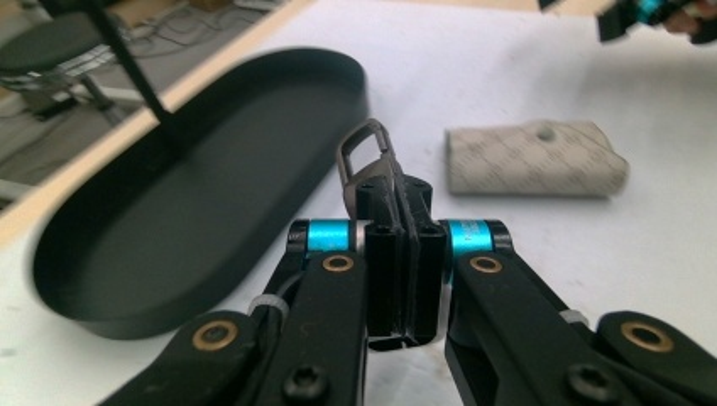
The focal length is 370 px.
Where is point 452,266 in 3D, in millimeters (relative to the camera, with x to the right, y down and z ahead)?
(23, 15, 86)

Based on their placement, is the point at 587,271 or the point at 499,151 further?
the point at 499,151

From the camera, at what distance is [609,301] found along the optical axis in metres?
0.198

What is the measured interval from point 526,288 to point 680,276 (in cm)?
20.2

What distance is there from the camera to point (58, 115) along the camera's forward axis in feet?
5.608

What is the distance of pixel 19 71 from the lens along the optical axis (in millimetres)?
810

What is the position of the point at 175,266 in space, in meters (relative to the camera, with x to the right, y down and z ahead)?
(-0.125, 0.044, 0.250)

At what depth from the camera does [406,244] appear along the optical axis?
0.085m

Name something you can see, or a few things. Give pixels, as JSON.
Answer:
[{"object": "dark metal key clip", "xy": [364, 156]}]

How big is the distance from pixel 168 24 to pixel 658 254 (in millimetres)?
2667

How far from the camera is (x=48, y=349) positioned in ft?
0.724

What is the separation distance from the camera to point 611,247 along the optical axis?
0.219 meters

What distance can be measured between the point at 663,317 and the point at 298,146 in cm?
26.7

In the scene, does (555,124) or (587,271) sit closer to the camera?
(587,271)

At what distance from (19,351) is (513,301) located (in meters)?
0.292

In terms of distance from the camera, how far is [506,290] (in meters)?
0.067

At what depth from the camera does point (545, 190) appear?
23.7cm

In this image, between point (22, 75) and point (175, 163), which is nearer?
point (175, 163)
